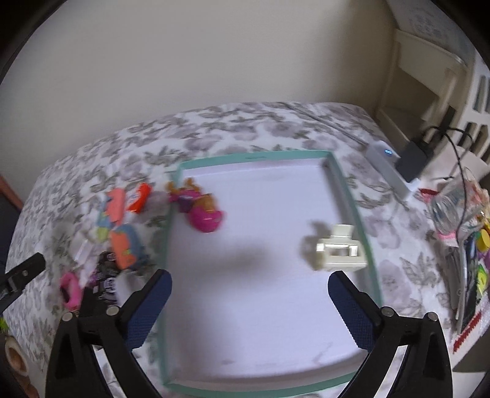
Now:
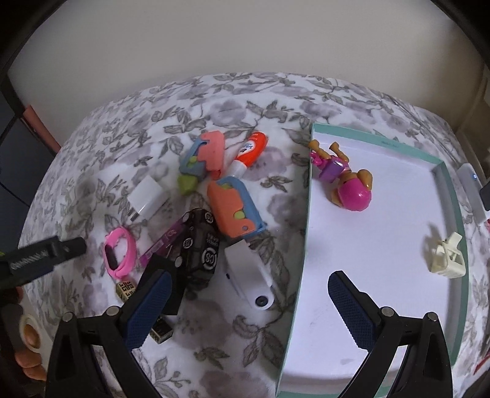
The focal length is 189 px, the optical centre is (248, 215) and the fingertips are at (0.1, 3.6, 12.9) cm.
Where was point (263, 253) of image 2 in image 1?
[146, 277]
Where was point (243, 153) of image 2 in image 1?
[131, 204]
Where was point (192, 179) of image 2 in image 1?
[104, 229]
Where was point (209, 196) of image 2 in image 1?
[112, 241]
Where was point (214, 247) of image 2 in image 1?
[114, 277]
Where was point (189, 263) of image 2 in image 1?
[101, 289]
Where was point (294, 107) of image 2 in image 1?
[179, 148]
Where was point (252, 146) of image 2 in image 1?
[139, 195]
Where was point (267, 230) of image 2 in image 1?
[149, 260]
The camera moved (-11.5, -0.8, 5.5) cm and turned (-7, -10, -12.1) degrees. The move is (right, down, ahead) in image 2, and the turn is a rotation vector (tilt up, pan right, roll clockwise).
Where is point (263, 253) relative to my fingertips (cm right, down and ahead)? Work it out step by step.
Match in image 1: (146, 277)
Lens distortion: too large to triangulate
Depth ≈ 18.0 cm
Right of the camera = (x − centre x) × depth / focal length = (263 − 248) × 18.0 / 189 = 1.4 cm
Down from the camera = (y − centre y) × depth / focal length = (253 − 215) × 18.0 / 189 = 3.6 cm
Offset = (right, down, depth) − fingertips = (1.4, 3.6, 18.0) − (0.1, 3.6, 12.9) = (1.3, 0.0, 5.1) cm
Between the fingers? no
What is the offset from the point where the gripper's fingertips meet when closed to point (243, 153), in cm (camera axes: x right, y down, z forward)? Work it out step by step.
Match in image 1: (131, 204)
Lens distortion: too large to triangulate
Depth ≈ 21.2 cm
Right of the camera ≈ -0.6 cm
Down from the camera ≈ -7.2 cm
Offset = (right, down, depth) − fingertips = (-0.6, -7.2, 21.2) − (0.1, 3.6, 12.9) = (-0.7, -10.8, 8.3) cm
Between the fingers? no
